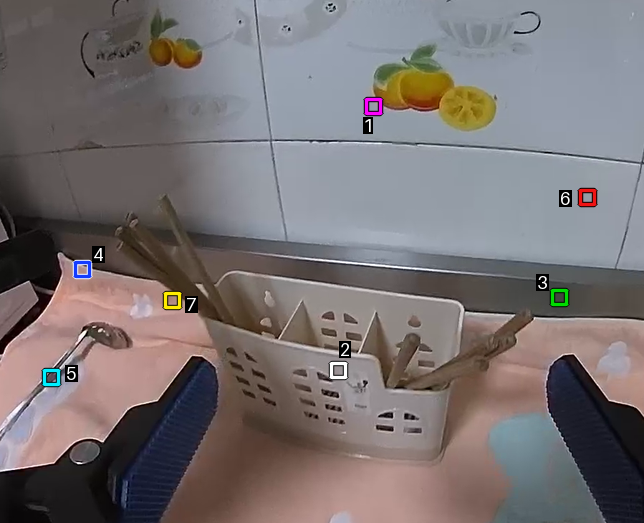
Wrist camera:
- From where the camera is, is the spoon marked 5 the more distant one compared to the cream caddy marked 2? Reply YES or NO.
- YES
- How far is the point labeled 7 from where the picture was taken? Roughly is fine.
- 522 mm
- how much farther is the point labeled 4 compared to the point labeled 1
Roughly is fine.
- 214 mm
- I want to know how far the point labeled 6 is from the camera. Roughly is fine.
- 326 mm
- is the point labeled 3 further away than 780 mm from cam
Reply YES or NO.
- NO
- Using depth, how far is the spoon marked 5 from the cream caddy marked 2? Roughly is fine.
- 384 mm
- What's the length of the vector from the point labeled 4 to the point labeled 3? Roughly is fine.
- 595 mm
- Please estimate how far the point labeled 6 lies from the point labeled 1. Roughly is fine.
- 201 mm
